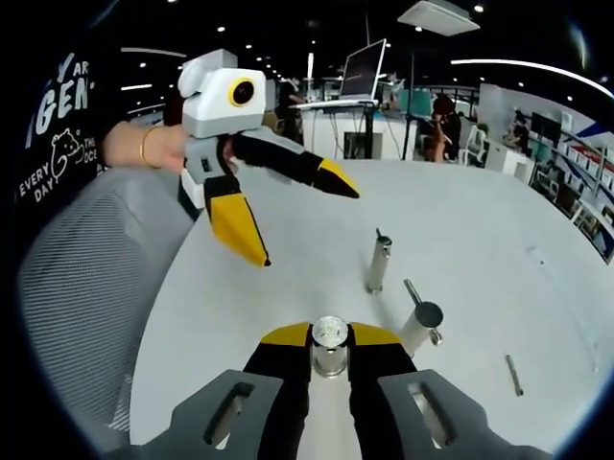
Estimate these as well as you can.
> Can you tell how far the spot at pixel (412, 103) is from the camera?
~135.3 centimetres
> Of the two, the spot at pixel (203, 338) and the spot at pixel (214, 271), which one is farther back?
The spot at pixel (214, 271)
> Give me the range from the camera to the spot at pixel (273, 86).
~378.1 centimetres
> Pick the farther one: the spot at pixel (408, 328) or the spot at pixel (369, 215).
The spot at pixel (369, 215)
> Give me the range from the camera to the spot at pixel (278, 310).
~17.8 centimetres
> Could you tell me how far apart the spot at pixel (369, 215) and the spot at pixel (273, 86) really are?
~502.7 centimetres
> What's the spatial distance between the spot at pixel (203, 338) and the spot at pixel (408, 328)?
~17.0 centimetres
